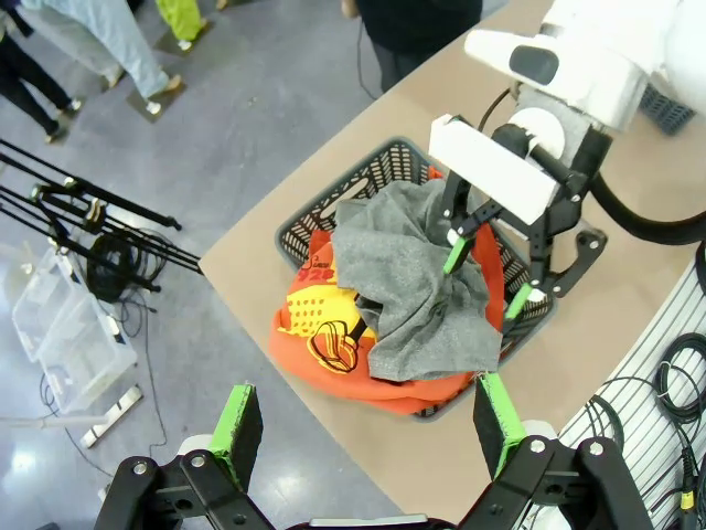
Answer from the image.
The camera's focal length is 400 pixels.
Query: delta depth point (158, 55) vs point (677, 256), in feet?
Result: 5.0 ft.
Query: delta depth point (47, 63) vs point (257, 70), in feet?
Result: 1.7 ft.
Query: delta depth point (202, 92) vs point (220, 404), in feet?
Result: 1.3 ft.
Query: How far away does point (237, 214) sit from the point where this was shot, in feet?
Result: 5.5 ft.
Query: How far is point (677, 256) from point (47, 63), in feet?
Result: 13.2 ft.
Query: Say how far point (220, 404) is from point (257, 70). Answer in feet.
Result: 5.3 ft.
